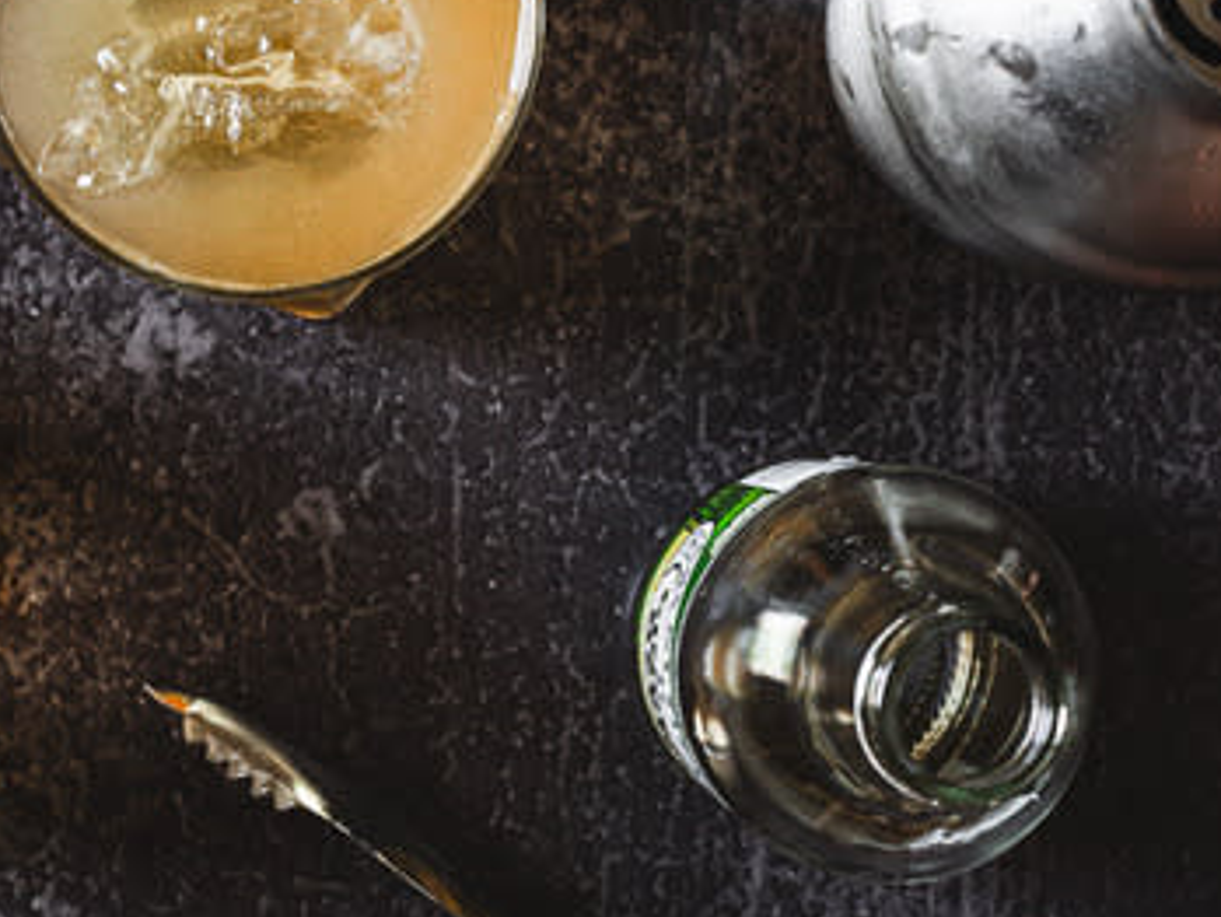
Q: Based on this photo, what's the distance between the second cocktail glass at <253, 15> and the clear glass bottle at <869, 663>?
a. 82 millimeters
b. 126 millimeters
A: b
Q: How far do you reckon the point at <239, 572> is from the point at <753, 540>?
a. 85 millimeters
b. 266 millimeters
c. 471 millimeters
d. 150 millimeters
A: a
Q: Can you tell how far the clear glass bottle at <869, 663> is from the camera?
a. 739 millimeters
b. 341 millimeters
A: b
Q: I want to know how far the second cocktail glass at <253, 15> is from the camera.
a. 351 millimeters
b. 592 millimeters
c. 997 millimeters
A: a
Q: Depth to the point at <239, 572>, please.
a. 398 millimeters
b. 707 millimeters
A: a
Q: Estimate, in the real 3D scene, the distance from the point at <544, 488> to the point at <330, 435>.
a. 67 millimeters
b. 36 millimeters
A: b
